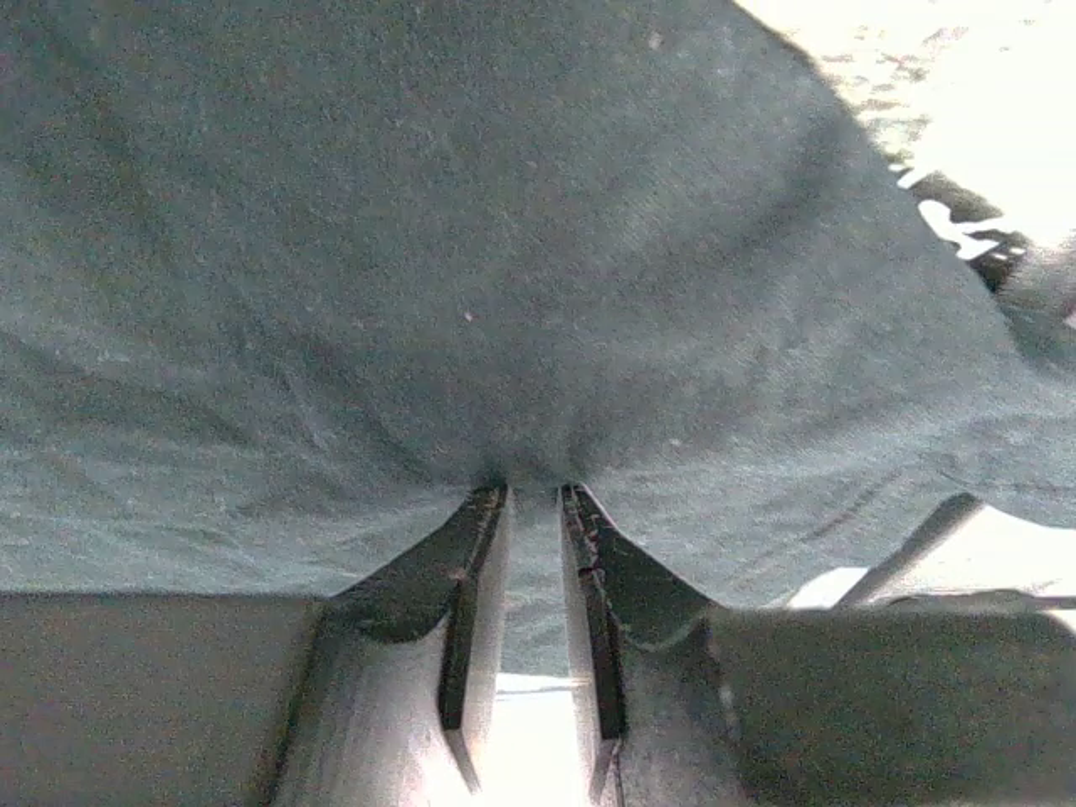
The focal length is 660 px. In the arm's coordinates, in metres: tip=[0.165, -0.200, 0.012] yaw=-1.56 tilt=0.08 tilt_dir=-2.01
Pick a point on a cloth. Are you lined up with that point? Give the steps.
Cloth: at (348, 264)
Where the gripper would land: (532, 493)
Gap right in the picture ≈ -0.027 m
Gap up in the picture ≈ 0.066 m
Picture right, in the arm's axes = (cos(yaw), sin(yaw)) = (cos(-1.56), sin(-1.56)) = (0.011, -1.000)
Picture up, in the arm's axes = (-sin(yaw), cos(yaw)) = (1.000, 0.011)
Move = gap right × picture right + gap up × picture up = -0.027 × (0.011, -1.000) + 0.066 × (1.000, 0.011) = (0.066, 0.028) m
Target = tip + move = (0.165, -0.200) + (0.066, 0.028) = (0.231, -0.172) m
Length of the move = √(0.066² + 0.028²) = 0.072 m
Lined up (within 0.02 m)? 0.072 ≥ 0.02, so no
